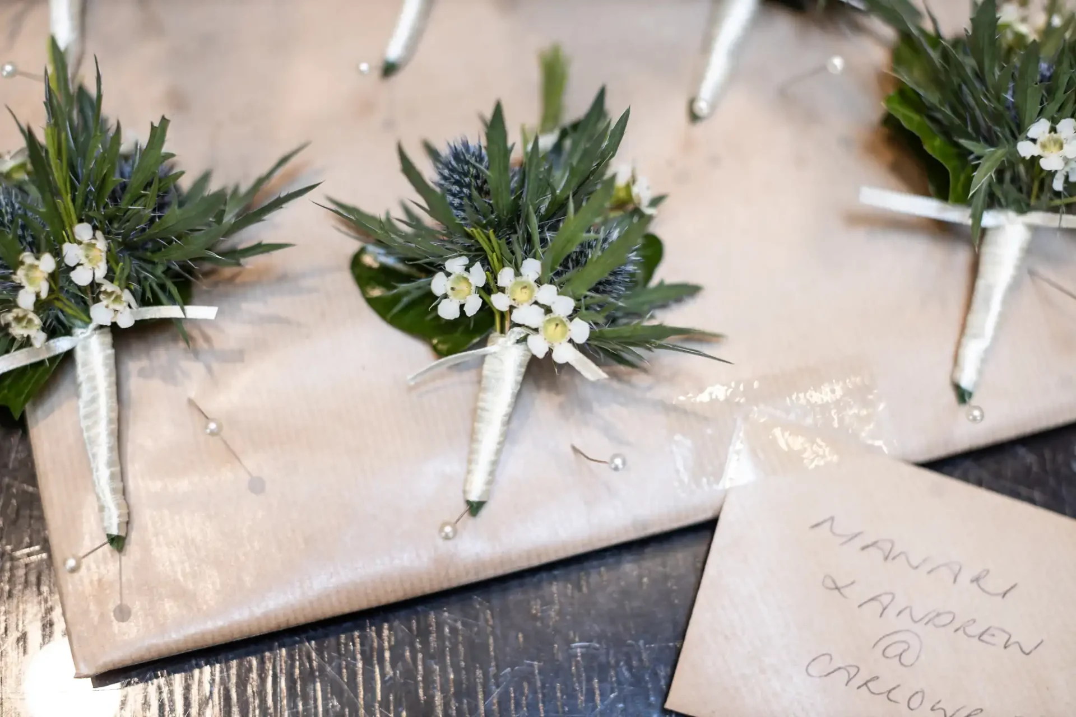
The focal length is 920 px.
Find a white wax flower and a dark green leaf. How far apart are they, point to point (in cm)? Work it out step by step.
White wax flower: pixel (552, 325), depth: about 21.6 cm
Dark green leaf: pixel (413, 305), depth: about 24.1 cm
Difference in the image plane: about 3.6 cm
Depth difference = 24.1 - 21.6 = 2.5 cm
Distance = sqrt(difference in the image plane^2 + depth difference^2) = sqrt(3.6^2 + 2.5^2) = 4.4 cm
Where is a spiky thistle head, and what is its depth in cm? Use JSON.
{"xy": [463, 176], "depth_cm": 22.6}
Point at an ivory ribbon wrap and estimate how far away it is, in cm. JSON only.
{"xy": [102, 428], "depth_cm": 22.6}
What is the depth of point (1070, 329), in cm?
25.3
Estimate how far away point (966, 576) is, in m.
0.236
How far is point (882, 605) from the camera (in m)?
0.234
